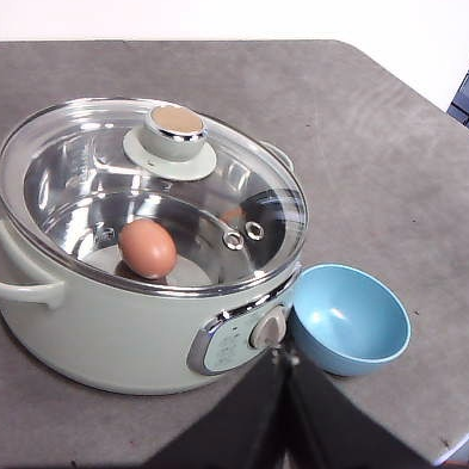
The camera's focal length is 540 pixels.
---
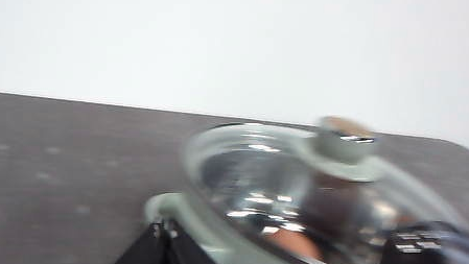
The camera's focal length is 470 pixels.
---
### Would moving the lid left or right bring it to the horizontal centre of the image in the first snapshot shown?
Right.

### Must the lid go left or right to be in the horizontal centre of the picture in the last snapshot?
Left.

